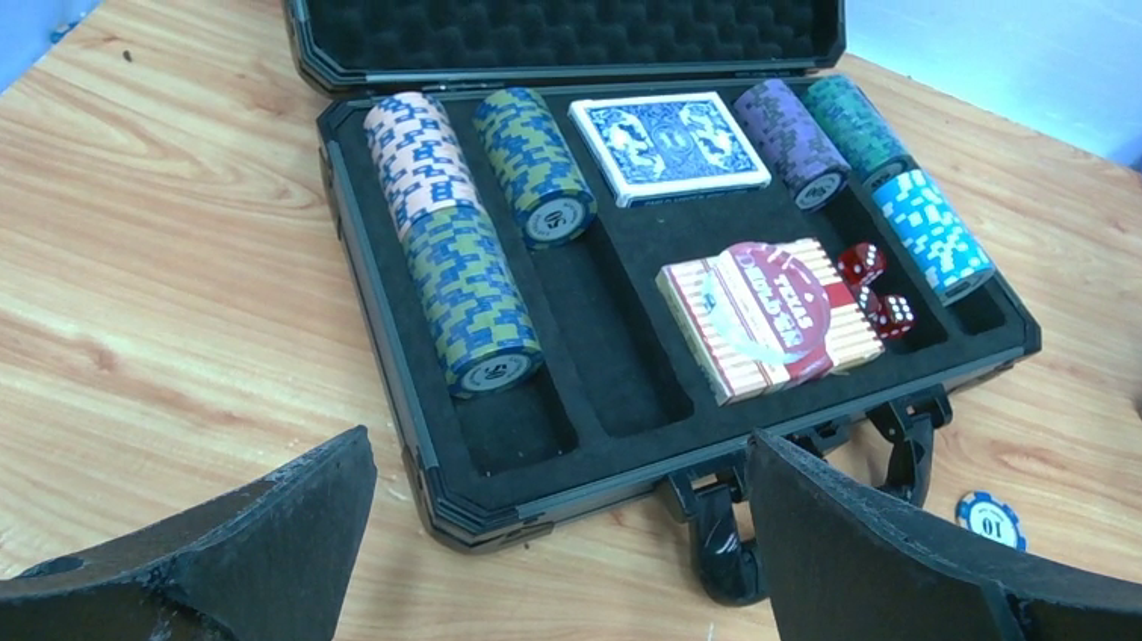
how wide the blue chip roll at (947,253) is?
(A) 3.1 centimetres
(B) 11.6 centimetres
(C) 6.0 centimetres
A

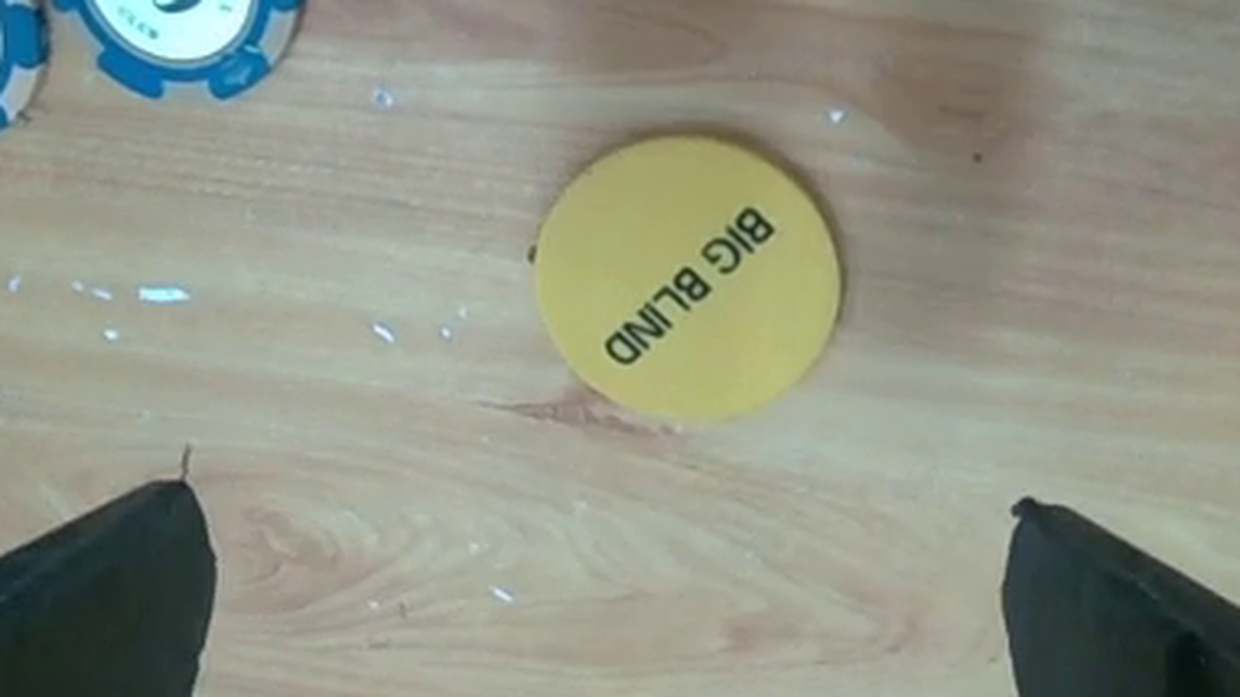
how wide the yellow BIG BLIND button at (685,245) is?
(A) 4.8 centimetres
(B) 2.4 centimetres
A

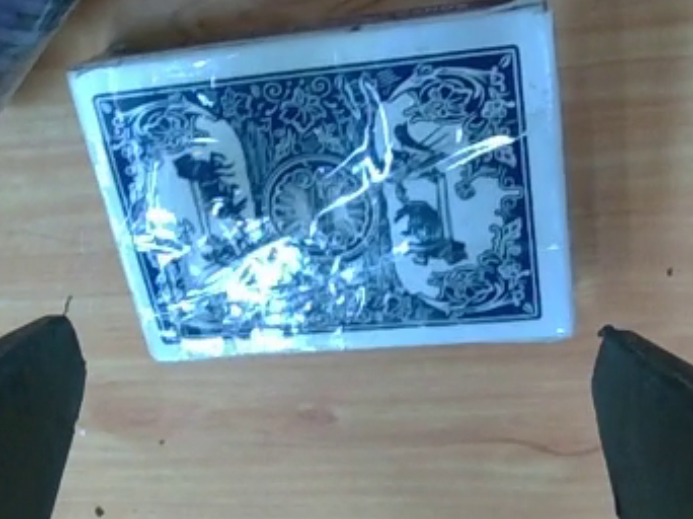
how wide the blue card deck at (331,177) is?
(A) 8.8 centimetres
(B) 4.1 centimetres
A

